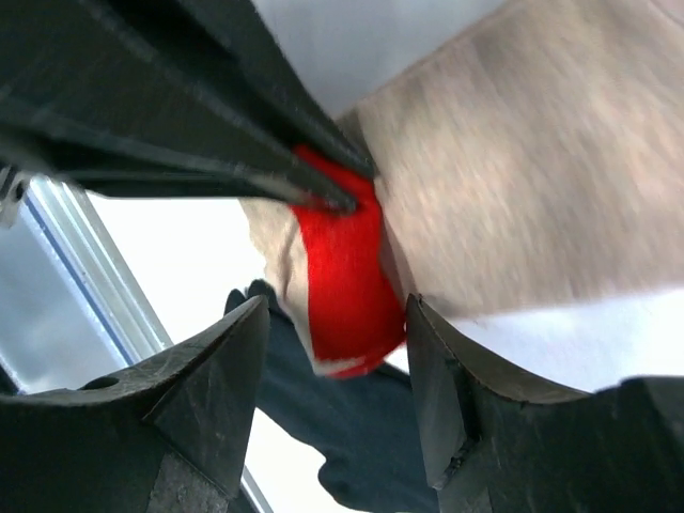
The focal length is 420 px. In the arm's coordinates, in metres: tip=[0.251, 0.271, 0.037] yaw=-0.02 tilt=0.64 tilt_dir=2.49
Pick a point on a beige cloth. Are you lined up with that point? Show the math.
Beige cloth: pixel (526, 146)
Going straight down, the gripper lands at: (335, 306)
Gap right in the picture ≈ 0.051 m
Gap up in the picture ≈ 0.060 m
Picture right, in the arm's axes = (cos(yaw), sin(yaw)) = (cos(-0.02), sin(-0.02)) = (1.000, -0.020)
Picture up, in the arm's axes = (-sin(yaw), cos(yaw)) = (0.020, 1.000)
Move = gap right · picture right + gap up · picture up = 0.051 · (1.000, -0.020) + 0.060 · (0.020, 1.000) = (0.052, 0.059) m
New position = tip + move = (0.251, 0.271) + (0.052, 0.059) = (0.303, 0.330) m
Length of the move = √(0.052² + 0.059²) = 0.079 m
Lined up (within 0.02 m)? 0.079 ≥ 0.02, so no
